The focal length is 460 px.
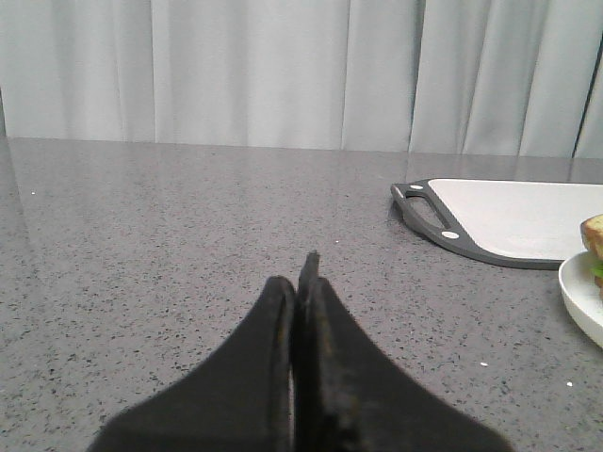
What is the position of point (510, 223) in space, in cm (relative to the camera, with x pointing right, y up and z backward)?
(20.7, -1.8, -46.2)

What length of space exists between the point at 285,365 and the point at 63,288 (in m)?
0.296

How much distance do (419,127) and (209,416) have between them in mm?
764

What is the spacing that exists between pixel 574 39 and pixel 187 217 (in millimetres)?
661

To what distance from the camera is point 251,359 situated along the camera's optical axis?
3.09 inches

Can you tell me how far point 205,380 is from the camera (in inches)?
2.77

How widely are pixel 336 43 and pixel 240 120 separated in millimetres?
197

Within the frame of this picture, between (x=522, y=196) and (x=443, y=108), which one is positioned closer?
(x=522, y=196)

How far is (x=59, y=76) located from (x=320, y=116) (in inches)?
16.54

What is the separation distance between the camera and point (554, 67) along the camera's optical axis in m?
0.745

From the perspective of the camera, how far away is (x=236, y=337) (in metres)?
0.088

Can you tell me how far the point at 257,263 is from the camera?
1.230 ft

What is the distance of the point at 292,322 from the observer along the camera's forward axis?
4.26 inches

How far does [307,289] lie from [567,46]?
0.793 meters

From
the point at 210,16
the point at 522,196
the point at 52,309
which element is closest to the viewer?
the point at 52,309

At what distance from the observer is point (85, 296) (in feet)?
1.049

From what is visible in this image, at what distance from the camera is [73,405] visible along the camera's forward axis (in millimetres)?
225

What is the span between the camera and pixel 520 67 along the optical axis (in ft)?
2.464

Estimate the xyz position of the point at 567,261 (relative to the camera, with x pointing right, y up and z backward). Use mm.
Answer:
(198, -42, -348)

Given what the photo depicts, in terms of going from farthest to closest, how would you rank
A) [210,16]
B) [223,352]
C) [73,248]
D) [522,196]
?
1. [210,16]
2. [522,196]
3. [73,248]
4. [223,352]

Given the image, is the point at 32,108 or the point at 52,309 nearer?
the point at 52,309

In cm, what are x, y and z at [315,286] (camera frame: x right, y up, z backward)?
(0.3, -2.0, -11.3)
